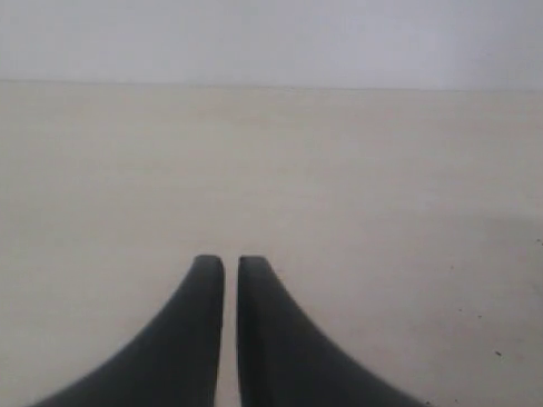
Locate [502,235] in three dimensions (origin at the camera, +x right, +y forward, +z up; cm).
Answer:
(17.8, 44.2, -2.4)

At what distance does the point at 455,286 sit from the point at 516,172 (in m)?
0.179

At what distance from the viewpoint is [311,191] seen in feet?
1.591

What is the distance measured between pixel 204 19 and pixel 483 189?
34.8cm

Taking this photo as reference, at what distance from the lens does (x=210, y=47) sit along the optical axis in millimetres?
632

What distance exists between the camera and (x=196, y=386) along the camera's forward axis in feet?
0.218

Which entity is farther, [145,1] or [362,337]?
[145,1]

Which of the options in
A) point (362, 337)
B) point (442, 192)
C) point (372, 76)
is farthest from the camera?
point (372, 76)

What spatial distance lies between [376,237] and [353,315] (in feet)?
0.281

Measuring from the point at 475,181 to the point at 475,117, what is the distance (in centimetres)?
13.7

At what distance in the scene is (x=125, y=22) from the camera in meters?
0.613

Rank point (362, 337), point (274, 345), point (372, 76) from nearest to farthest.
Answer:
point (274, 345) → point (362, 337) → point (372, 76)

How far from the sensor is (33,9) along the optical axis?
604mm

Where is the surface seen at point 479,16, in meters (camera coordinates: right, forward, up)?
(0.228, 0.610, 0.207)

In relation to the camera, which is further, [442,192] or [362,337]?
[442,192]

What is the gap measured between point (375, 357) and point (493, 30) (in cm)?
43.9

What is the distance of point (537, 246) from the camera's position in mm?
433

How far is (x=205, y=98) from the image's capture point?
64.2 cm

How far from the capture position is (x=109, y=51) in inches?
25.04

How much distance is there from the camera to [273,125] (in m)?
0.589

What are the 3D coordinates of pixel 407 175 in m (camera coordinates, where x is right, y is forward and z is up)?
(0.125, 0.513, 0.027)

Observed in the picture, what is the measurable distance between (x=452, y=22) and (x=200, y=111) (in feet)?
0.975

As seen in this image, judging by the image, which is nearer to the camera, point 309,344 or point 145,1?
point 309,344
